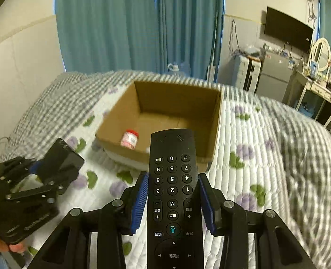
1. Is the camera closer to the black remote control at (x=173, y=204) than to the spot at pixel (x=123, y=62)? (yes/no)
Yes.
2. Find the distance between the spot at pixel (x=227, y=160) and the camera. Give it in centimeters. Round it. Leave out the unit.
30
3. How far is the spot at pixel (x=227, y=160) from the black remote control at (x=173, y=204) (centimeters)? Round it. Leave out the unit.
24
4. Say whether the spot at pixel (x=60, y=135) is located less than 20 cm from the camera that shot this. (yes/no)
No.
